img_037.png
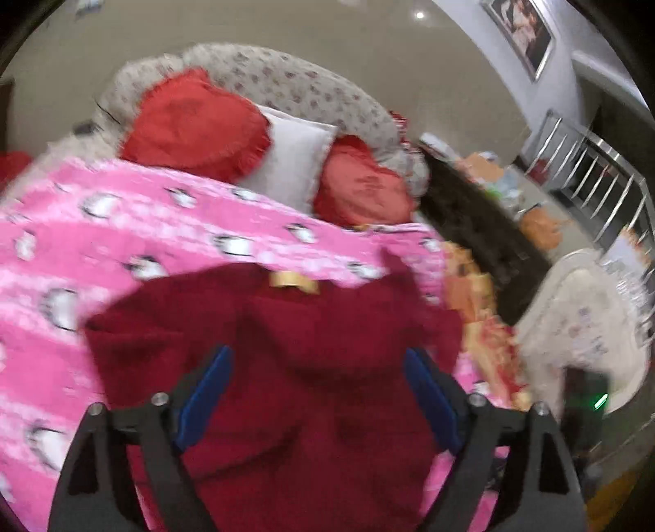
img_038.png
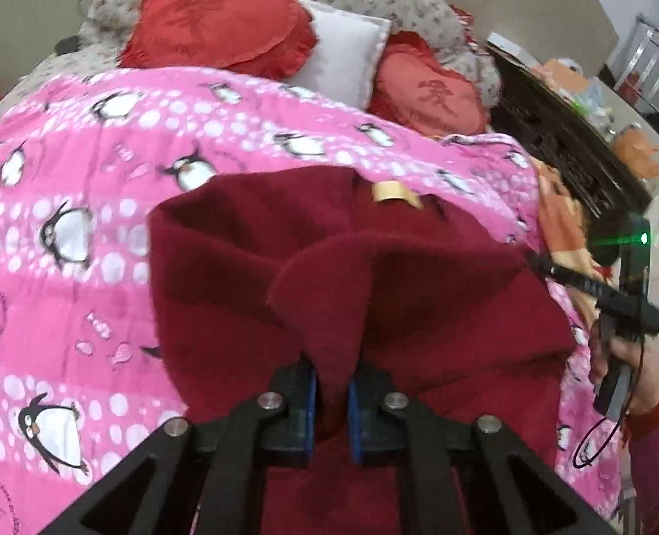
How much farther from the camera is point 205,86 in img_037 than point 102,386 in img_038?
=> 328 millimetres
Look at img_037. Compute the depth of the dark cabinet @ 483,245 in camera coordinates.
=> 929 millimetres
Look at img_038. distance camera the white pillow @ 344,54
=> 572 millimetres
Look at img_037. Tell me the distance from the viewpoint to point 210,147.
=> 480 millimetres
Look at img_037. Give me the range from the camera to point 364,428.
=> 209 millimetres
